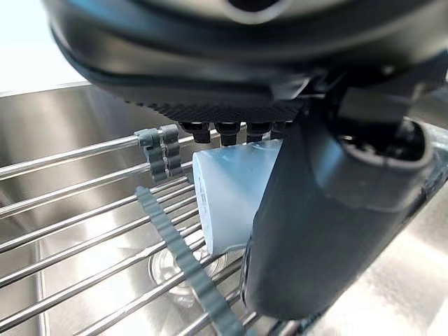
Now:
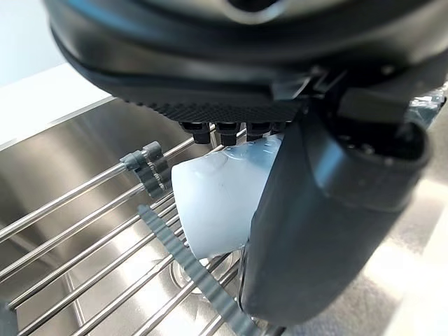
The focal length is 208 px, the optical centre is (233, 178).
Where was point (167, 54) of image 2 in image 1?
on the gripper
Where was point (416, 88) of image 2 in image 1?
on the gripper
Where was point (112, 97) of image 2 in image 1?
hidden
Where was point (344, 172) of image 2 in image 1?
on the gripper
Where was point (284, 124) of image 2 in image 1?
on the gripper
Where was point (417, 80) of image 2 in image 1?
on the gripper
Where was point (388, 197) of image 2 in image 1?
on the gripper
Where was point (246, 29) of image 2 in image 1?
on the gripper
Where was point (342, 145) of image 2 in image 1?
on the gripper
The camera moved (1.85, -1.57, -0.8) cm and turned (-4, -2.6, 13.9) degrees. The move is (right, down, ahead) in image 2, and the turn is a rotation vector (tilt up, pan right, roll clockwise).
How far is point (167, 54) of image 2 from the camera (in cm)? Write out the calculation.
Match in image 1: it moves with the camera, so can't triangulate
Depth ≈ 4.3 cm
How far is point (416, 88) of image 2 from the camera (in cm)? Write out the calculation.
Match in image 1: it moves with the camera, so can't triangulate
Depth ≈ 4.3 cm
